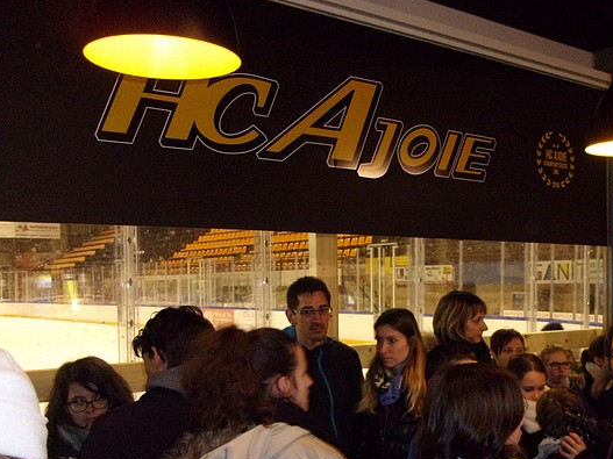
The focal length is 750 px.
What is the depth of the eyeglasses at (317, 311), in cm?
283.0
